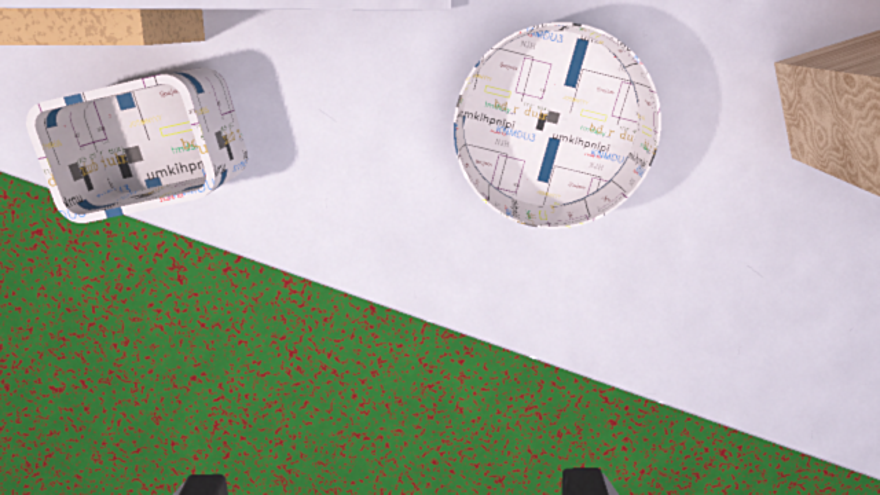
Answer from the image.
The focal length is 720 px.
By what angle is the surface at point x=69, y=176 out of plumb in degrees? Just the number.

0

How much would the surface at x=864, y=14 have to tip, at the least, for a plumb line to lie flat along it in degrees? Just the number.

90

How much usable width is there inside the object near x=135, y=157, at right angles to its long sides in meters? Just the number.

0.059

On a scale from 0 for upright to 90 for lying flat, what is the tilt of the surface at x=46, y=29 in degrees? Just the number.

90

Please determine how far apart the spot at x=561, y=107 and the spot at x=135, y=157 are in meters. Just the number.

0.264

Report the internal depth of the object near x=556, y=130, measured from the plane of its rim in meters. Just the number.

0.037

